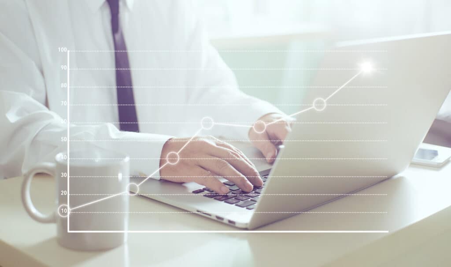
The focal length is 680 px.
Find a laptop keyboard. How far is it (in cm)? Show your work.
Position in the image: (236, 194)
Opposite edges: (192, 191), (259, 195)
Span in the image = √((259 - 192)² + (195 - 191)²) = 67 px
True span ≈ 8.5 cm
Distance from the camera = focal length · true span / span in the image = 680 · 8.5 / 67 = 86.3 cm
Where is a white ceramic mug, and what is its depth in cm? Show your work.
Position in the image: (86, 198)
Opposite edges: (70, 151), (102, 249)
Span in the image = √((102 - 70)² + (249 - 151)²) = 103 px
True span ≈ 11.1 cm
Distance from the camera = focal length · true span / span in the image = 680 · 11.1 / 103 = 73.3 cm
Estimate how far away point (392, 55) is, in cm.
77.9
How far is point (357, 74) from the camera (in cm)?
74.5
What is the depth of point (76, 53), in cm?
131.3
